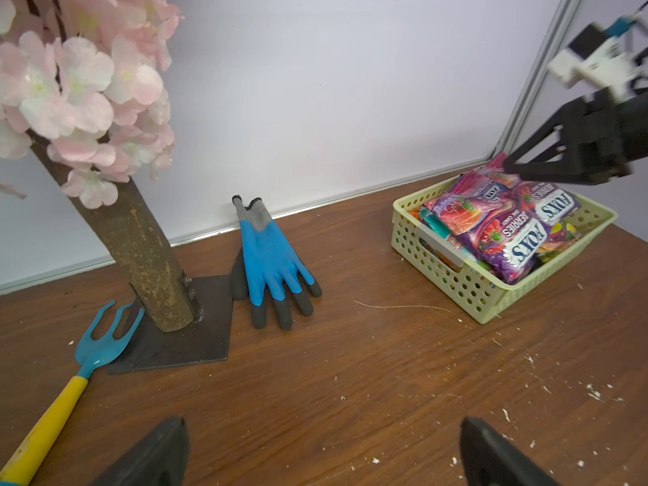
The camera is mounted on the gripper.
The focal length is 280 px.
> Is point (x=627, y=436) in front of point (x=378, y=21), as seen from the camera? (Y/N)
Y
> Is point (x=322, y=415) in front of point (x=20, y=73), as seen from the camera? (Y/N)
N
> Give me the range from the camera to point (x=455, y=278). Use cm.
Around 41.1 cm
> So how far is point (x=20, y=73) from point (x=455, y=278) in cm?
Around 45.1 cm
